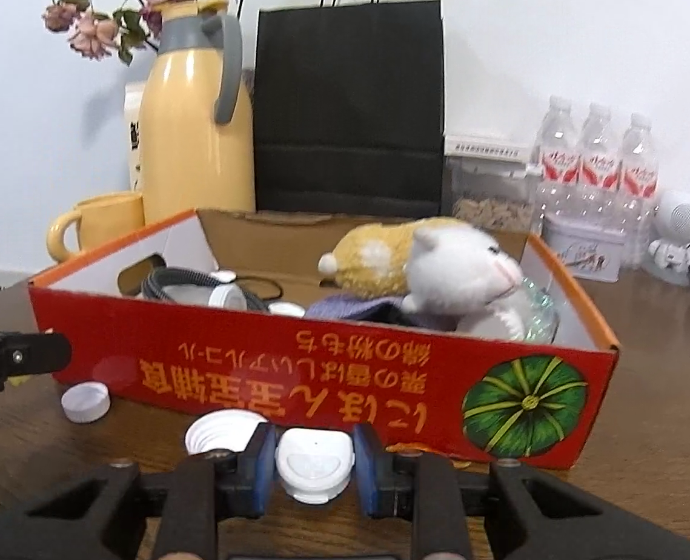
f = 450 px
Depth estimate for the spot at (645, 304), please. 0.440 metres
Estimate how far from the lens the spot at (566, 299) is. 0.255 metres
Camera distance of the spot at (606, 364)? 0.174 metres
